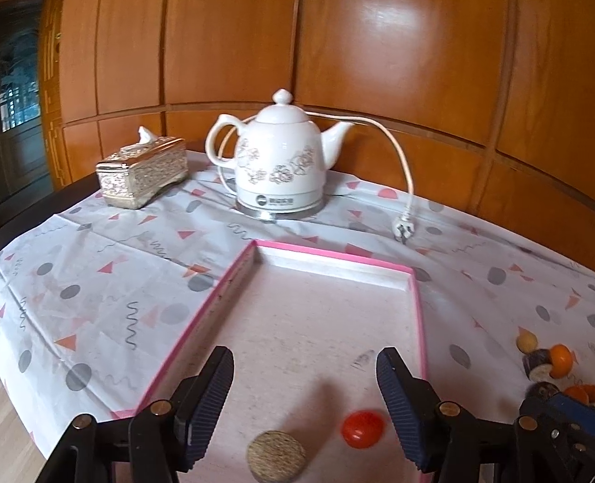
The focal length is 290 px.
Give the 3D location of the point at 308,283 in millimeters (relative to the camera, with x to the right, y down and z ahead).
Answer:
(12, 45, 305)

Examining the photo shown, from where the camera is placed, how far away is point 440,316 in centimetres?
26.9

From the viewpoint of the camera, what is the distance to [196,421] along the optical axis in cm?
6.7

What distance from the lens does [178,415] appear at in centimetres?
6.6

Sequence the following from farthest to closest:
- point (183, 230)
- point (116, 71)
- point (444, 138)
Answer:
point (116, 71), point (444, 138), point (183, 230)

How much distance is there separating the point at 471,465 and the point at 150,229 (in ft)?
1.50

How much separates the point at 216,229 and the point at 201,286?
4.75 inches

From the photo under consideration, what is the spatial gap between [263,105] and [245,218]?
0.28 meters

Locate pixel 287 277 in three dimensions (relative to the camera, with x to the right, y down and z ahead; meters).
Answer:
(-0.011, 0.040, 0.313)

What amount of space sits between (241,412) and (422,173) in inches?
18.85

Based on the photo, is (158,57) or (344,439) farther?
(158,57)

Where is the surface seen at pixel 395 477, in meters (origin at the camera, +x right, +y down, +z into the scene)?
(0.066, 0.155, 0.133)

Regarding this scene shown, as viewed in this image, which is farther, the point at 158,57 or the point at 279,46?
the point at 158,57

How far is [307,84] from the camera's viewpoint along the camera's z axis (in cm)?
49.1

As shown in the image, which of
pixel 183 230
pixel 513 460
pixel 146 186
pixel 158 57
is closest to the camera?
pixel 513 460

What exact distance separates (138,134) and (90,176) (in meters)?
0.19

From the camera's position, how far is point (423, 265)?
33.4cm

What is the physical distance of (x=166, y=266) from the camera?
32.3 centimetres

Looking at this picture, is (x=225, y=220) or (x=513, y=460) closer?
(x=513, y=460)

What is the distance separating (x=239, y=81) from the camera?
1.754 ft

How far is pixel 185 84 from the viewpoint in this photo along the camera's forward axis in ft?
1.91

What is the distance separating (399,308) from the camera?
0.908ft

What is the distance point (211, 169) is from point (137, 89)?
0.38 metres
